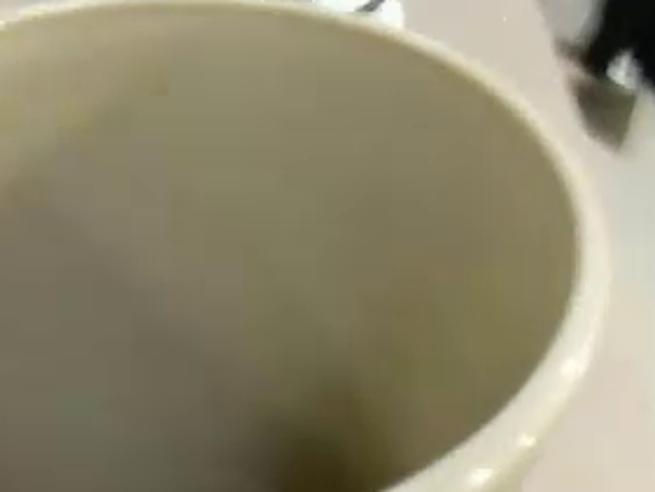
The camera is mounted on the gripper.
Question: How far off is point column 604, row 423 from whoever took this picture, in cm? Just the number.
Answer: 58.0

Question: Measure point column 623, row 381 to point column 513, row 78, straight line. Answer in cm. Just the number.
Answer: 29.2

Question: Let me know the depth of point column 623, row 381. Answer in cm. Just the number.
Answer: 60.4

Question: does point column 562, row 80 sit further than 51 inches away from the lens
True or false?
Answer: False

